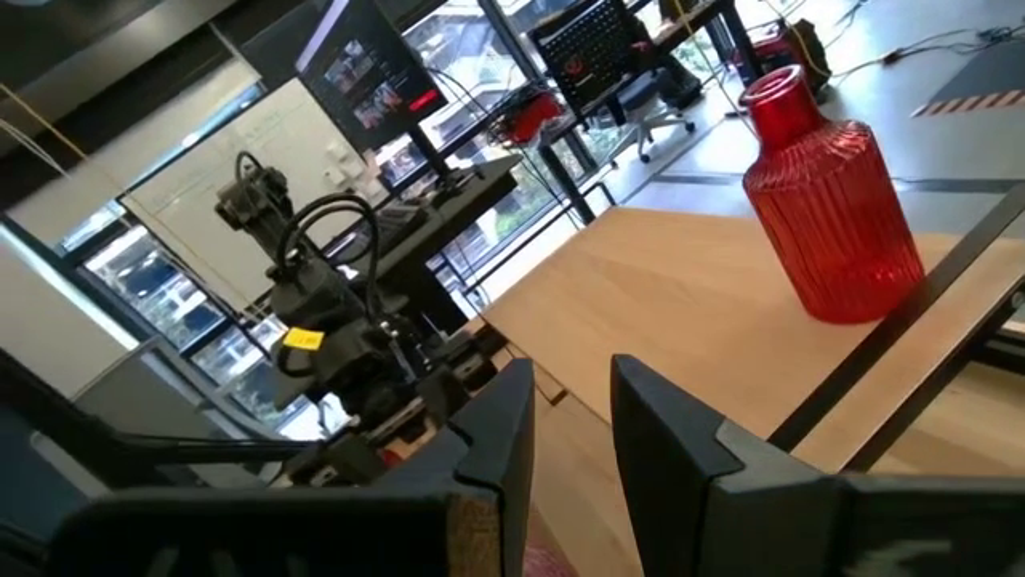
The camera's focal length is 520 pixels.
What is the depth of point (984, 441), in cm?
32.3
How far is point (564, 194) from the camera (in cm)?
296.8
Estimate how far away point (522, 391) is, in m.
0.085
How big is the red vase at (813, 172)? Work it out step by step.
Actual size ≈ 13.0 cm
Edge pixels: (766, 77), (884, 315)
Apparent size = sqrt((884 - 766)^2 + (315 - 77)^2) = 266 px
